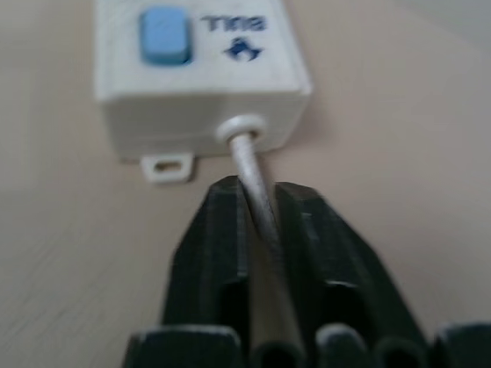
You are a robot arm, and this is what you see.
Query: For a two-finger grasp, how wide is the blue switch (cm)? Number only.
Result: 1.3
